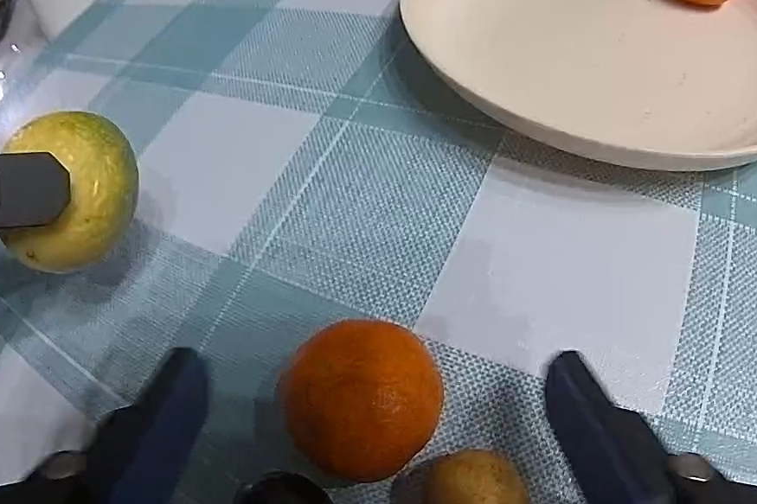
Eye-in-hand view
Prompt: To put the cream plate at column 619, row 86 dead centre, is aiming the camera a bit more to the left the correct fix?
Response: no

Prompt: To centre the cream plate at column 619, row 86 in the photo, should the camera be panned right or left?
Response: right

